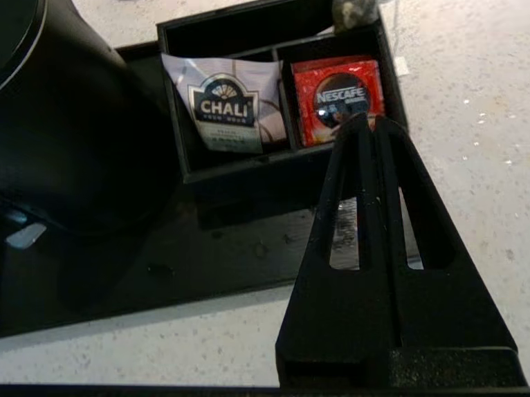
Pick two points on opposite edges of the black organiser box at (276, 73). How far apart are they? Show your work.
Actual span ≈ 16.3 cm
Edges: (260, 0), (307, 207)
Span in the image = sqrt((307 - 260)^2 + (207 - 0)^2) = 212 px
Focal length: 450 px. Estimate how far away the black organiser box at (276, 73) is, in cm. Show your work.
Depth = focal length * actual span / span in the image = 450 * 16.3 / 212 = 34.6 cm
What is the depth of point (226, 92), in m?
0.325
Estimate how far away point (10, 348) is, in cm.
34.5
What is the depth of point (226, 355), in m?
0.334
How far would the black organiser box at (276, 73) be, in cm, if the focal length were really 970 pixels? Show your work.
Depth = focal length * actual span / span in the image = 970 * 16.3 / 212 = 74.6 cm
